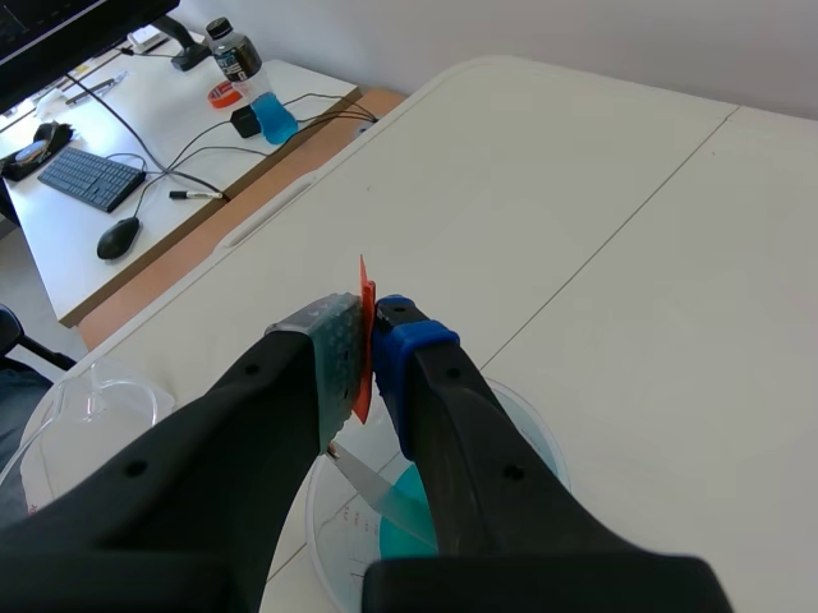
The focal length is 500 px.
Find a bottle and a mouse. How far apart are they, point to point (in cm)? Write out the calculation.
Bottle: pixel (234, 51), depth ≈ 81.9 cm
Mouse: pixel (115, 243), depth ≈ 89.0 cm
Gap across the image ≈ 39.1 cm
Depth gap = 89.0 − 81.9 = 7.1 cm
Total distance = √(gap across the image² + depth gap²) = √(39.1² + 7.1²) = 39.7 cm
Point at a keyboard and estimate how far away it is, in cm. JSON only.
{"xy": [100, 181], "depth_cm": 107.4}
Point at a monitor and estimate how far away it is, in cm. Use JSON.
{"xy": [49, 37], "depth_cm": 105.1}
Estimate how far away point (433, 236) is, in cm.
37.4
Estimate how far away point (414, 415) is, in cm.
10.1
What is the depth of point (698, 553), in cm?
21.2
